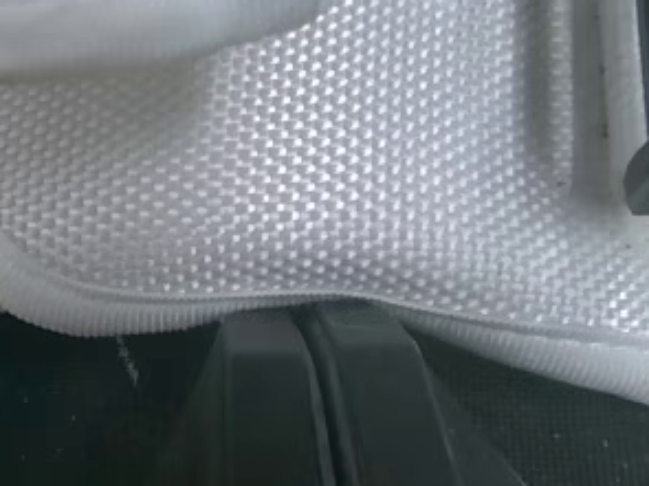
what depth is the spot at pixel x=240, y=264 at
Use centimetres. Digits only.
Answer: 8.7
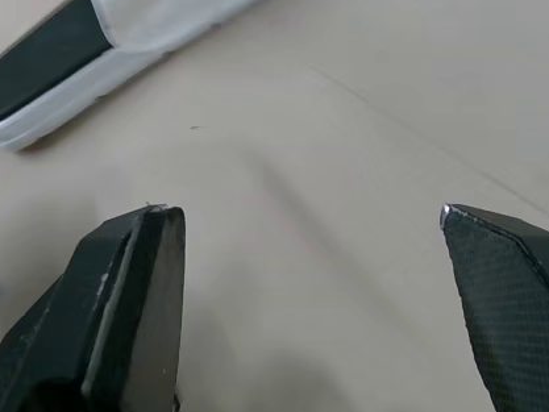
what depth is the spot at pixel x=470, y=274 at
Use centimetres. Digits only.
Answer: 9.3
